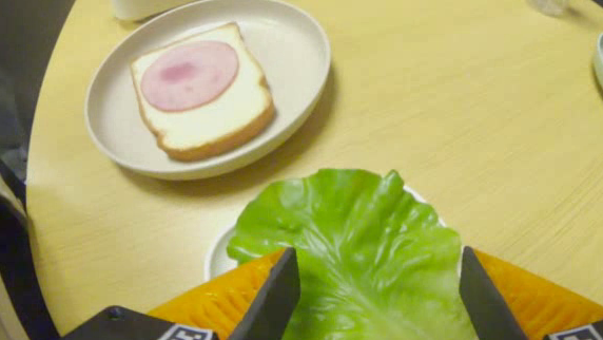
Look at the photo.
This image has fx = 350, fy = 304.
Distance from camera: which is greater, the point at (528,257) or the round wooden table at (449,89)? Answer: The round wooden table at (449,89) is the more distant one.
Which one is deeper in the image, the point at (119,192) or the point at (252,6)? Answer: The point at (252,6) is farther.
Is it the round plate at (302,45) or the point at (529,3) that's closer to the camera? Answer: The round plate at (302,45).
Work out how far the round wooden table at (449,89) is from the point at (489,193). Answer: Around 119 millimeters.
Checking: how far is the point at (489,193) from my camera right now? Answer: 224 millimeters.
